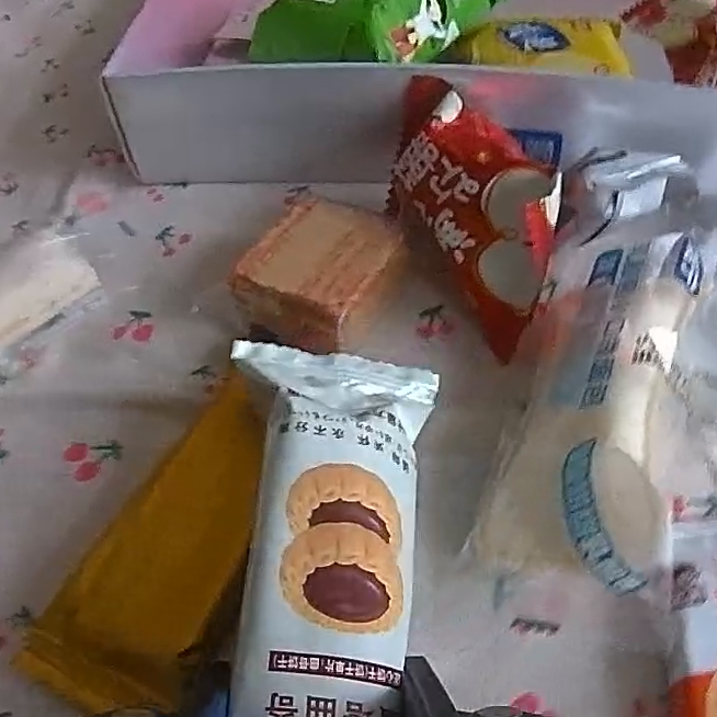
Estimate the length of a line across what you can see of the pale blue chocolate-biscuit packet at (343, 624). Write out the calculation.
Real span ≈ 2.7 cm
Endpoints: (240, 620), (408, 628)
Span in pixels = √((408 - 240)² + (628 - 620)²) = 168 px
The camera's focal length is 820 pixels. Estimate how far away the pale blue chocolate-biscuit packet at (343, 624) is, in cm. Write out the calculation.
Distance from the camera = focal length · real span / span in pixels = 820 · 2.7 / 168 = 13.2 cm
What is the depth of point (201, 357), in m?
0.219
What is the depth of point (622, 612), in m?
0.170
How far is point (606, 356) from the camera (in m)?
0.176
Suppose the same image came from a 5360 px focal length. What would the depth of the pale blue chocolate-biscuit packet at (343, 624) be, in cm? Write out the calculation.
Distance from the camera = focal length · real span / span in pixels = 5360 · 2.7 / 168 = 86.1 cm
